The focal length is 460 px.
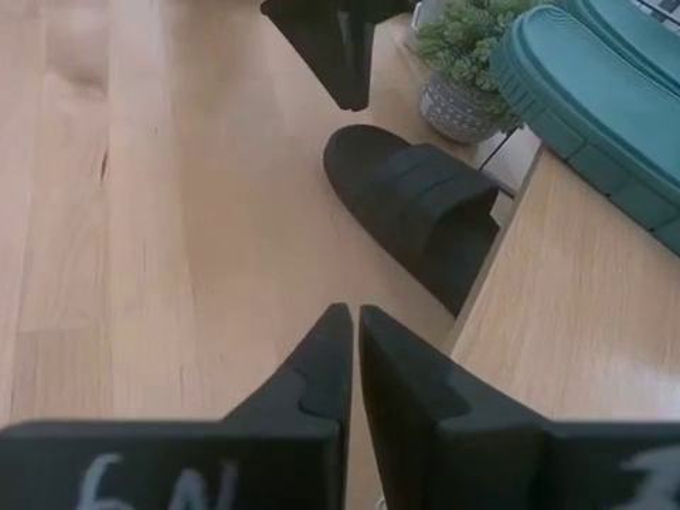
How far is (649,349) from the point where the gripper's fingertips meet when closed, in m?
0.14

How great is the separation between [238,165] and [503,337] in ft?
0.86

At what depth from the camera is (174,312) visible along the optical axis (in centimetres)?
27.5

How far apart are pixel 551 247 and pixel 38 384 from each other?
0.26 metres

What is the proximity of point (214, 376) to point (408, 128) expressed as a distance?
319mm

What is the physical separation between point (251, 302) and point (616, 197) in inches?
8.38

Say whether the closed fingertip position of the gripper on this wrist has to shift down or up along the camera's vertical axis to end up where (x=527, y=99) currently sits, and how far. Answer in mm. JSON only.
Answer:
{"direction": "up", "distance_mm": 96}

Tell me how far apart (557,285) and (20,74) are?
0.40m

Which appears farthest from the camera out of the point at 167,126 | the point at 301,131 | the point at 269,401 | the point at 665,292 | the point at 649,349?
the point at 301,131

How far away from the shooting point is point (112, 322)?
0.849 ft

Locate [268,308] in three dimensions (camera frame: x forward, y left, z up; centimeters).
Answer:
(30.0, 4.8, -3.5)

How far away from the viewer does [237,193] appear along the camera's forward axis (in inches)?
13.57

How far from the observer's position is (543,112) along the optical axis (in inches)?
9.06

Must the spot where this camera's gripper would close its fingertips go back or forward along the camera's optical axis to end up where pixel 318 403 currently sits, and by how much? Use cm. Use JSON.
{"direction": "back", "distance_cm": 4.9}

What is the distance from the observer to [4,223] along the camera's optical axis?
0.27 meters

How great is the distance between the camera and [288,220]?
0.35 m

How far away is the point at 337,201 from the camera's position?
0.38 meters

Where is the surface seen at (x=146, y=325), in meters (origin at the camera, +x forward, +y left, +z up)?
(0.265, 0.115, -0.042)

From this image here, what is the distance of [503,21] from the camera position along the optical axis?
38.3cm

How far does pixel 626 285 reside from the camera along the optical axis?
199mm

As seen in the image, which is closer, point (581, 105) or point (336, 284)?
point (581, 105)

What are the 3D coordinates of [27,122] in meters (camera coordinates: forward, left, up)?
(0.315, 0.225, 0.095)

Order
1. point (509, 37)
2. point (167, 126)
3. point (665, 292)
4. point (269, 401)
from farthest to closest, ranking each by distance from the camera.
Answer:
point (167, 126), point (509, 37), point (665, 292), point (269, 401)

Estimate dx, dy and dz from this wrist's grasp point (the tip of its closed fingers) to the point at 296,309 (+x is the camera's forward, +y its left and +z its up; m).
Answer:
(0.197, 0.034, -0.018)

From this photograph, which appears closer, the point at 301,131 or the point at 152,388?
the point at 152,388

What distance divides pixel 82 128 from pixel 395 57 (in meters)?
0.36

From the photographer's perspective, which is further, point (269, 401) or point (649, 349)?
point (649, 349)
